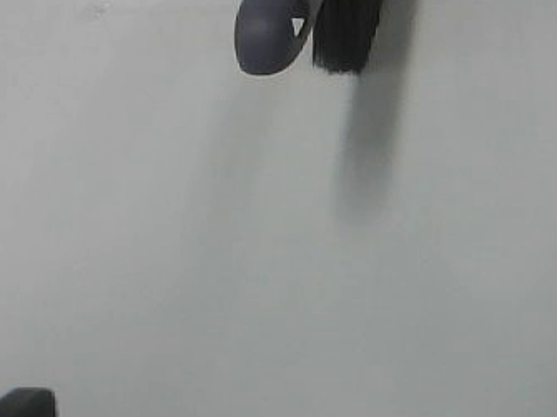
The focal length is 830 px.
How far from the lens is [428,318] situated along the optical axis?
392mm

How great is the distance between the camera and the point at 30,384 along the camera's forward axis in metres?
0.393

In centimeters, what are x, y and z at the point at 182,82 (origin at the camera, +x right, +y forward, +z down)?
(-6.0, 52.1, -7.8)

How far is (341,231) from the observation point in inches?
16.98

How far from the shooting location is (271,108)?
0.497 m

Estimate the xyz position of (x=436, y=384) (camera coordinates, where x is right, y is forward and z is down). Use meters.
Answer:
(0.071, 0.369, 0.079)

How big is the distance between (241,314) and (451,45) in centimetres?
23.0

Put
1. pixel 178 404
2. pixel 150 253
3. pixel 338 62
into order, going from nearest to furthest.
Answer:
1. pixel 178 404
2. pixel 150 253
3. pixel 338 62

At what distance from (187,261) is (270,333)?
0.063 m

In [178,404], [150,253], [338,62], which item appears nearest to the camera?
[178,404]

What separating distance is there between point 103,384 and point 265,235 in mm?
111

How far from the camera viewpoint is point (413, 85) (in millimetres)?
500

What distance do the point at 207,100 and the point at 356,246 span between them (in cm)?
14.6

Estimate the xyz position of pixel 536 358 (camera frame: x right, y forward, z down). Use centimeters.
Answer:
(11.7, 37.3, 6.8)

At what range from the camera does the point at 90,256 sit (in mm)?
438

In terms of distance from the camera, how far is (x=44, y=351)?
15.87 inches

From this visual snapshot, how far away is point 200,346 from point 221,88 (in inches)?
7.19

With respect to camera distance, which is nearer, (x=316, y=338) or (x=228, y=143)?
(x=316, y=338)

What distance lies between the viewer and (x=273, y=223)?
0.440 meters

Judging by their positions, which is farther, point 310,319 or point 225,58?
point 225,58

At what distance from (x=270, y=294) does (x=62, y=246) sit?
11.7 centimetres

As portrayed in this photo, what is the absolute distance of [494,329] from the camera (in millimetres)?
384

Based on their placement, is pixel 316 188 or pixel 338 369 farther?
pixel 316 188
